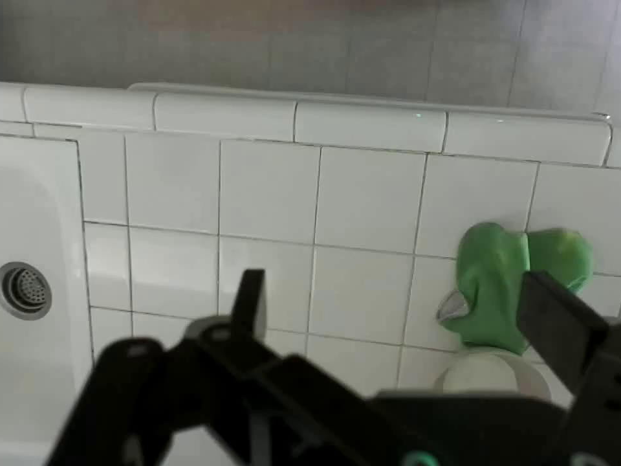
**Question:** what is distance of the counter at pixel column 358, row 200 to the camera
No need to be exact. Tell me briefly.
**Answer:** Maybe 519 millimeters.

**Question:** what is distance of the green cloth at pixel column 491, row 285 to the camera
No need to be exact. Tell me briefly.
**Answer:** Maybe 503 millimeters.

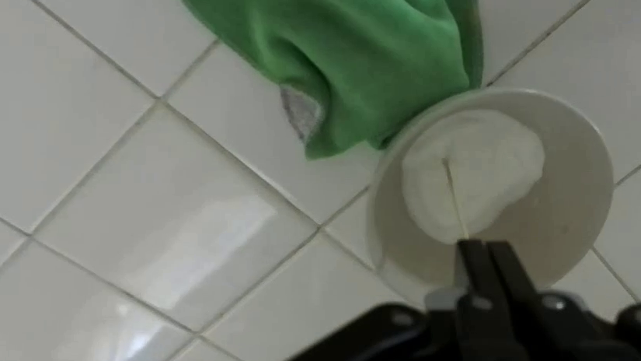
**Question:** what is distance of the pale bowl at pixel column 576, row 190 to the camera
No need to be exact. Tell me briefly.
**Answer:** Maybe 286 millimeters.

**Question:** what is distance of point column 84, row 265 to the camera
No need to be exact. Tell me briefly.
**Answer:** Maybe 345 millimeters.

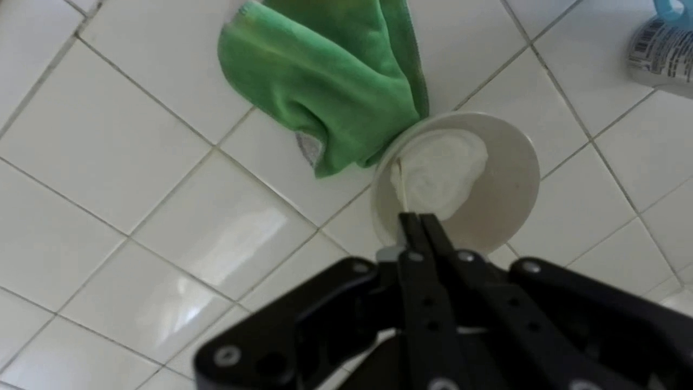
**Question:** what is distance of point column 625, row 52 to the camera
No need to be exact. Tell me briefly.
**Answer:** Maybe 311 millimeters.

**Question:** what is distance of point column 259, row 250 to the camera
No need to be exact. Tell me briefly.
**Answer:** Maybe 357 millimeters.

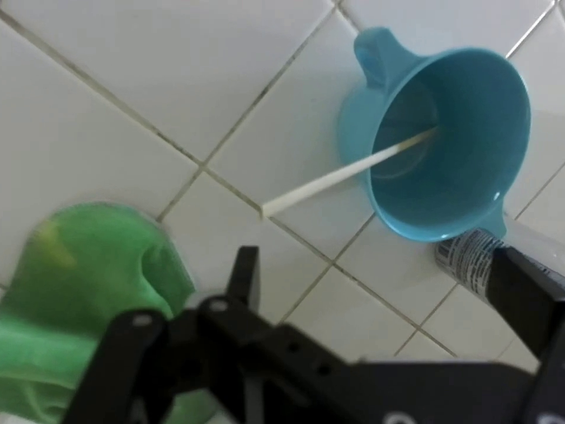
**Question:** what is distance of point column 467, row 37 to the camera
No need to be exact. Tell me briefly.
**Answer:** Maybe 263 millimeters.

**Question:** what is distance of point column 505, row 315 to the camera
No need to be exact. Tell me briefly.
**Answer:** Maybe 148 millimeters.

